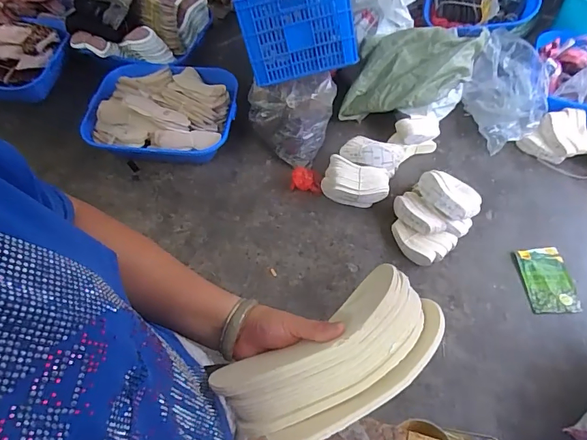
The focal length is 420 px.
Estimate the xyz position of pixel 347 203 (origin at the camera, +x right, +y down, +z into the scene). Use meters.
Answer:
(0.221, -0.066, 1.731)

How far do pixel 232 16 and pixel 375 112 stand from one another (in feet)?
4.10

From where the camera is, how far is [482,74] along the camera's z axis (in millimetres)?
2012

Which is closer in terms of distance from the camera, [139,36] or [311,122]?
[311,122]

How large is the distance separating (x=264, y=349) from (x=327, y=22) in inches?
55.23

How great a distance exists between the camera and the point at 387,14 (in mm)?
1881

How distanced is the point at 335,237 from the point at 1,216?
145.7cm

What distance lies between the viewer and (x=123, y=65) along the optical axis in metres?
2.05

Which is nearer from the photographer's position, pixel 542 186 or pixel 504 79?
pixel 542 186

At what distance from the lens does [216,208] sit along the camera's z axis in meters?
1.77

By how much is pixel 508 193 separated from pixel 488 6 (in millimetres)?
1132

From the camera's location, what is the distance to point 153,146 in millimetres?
1738

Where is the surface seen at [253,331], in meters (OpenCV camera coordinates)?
(-0.041, 0.116, 0.440)

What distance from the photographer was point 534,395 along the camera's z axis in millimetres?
1327

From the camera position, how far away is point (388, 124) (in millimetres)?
1928

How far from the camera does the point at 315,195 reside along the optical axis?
5.833 feet

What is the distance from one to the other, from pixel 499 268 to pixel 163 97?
5.088ft

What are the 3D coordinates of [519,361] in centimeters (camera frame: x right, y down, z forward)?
(75.0, 47.0, 140.0)

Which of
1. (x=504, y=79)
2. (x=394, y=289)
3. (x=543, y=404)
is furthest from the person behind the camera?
(x=504, y=79)

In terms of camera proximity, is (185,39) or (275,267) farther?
(185,39)

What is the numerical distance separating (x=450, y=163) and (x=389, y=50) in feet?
1.90

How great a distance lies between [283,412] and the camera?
38.8 centimetres

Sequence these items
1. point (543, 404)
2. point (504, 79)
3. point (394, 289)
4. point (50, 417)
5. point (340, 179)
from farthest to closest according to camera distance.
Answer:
point (504, 79)
point (340, 179)
point (543, 404)
point (394, 289)
point (50, 417)
